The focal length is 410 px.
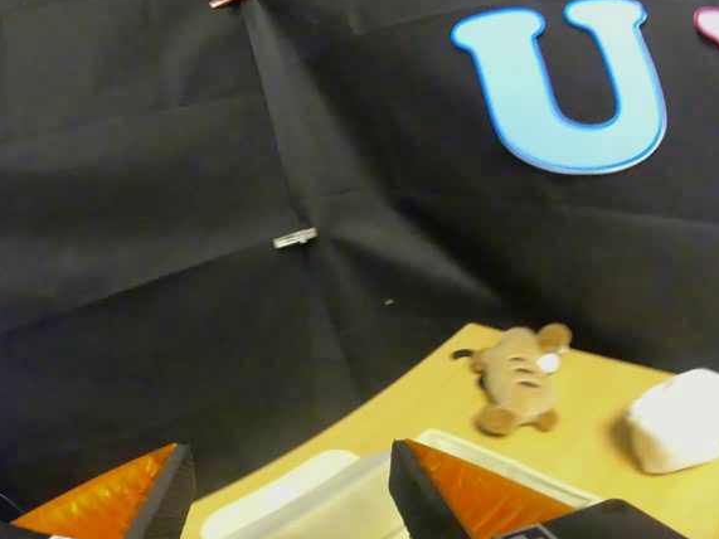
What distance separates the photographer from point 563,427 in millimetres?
507

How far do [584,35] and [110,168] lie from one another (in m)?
0.900

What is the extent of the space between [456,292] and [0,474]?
3.748 feet

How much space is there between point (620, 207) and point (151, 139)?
2.935 ft

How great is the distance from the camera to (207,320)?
841 millimetres

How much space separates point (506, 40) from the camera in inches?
21.67

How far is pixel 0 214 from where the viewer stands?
555mm

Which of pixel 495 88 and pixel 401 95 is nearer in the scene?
pixel 495 88

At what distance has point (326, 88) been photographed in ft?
2.867

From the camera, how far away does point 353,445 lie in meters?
0.571

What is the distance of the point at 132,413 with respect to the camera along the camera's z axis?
73.4cm

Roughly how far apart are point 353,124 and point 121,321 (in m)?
0.698

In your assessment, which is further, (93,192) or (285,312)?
(285,312)

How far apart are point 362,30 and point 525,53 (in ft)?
1.174

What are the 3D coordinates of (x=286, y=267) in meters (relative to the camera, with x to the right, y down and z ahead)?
(-0.171, -0.006, 0.963)

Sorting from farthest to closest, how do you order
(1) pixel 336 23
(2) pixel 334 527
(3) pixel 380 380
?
(3) pixel 380 380
(1) pixel 336 23
(2) pixel 334 527

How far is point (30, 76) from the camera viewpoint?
558 mm

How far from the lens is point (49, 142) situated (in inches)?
24.03

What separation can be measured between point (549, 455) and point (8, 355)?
94.8 cm

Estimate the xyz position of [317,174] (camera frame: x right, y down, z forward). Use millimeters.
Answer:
(-93, -260, 958)

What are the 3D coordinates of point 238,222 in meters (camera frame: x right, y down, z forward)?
(-0.266, -0.123, 0.887)

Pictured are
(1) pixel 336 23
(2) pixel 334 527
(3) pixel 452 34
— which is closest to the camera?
(2) pixel 334 527

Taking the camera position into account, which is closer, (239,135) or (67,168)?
(67,168)
